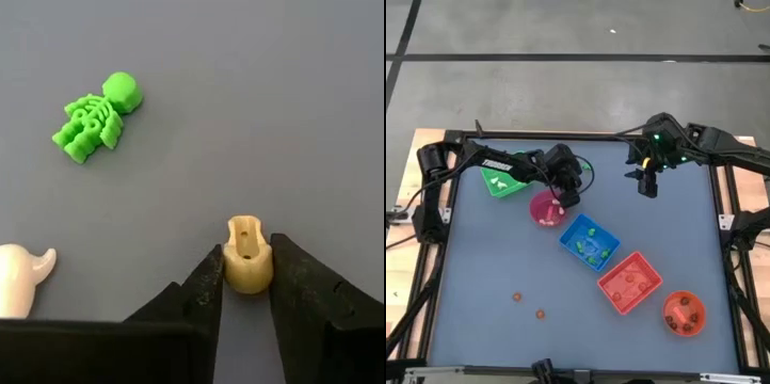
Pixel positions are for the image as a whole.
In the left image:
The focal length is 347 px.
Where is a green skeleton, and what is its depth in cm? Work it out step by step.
Position in the image: (100, 115)
Endpoints: (61, 147), (140, 92)
Size in pixels = √((140 - 61)² + (147 - 92)²) = 96 px
Physical size ≈ 3.3 cm
Depth = focal length · physical size / size in pixels = 347 · 3.3 / 96 = 11.9 cm
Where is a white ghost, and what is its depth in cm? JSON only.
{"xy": [5, 280], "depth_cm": 10.1}
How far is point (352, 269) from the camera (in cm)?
10.7
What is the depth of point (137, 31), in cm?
13.7
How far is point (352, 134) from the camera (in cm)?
12.0
